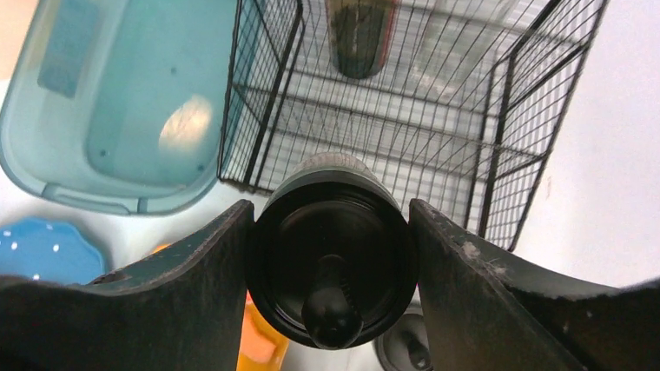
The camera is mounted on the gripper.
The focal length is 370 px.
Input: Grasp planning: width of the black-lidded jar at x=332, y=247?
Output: ~5.9 centimetres
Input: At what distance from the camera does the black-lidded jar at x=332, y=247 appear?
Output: ~12.2 centimetres
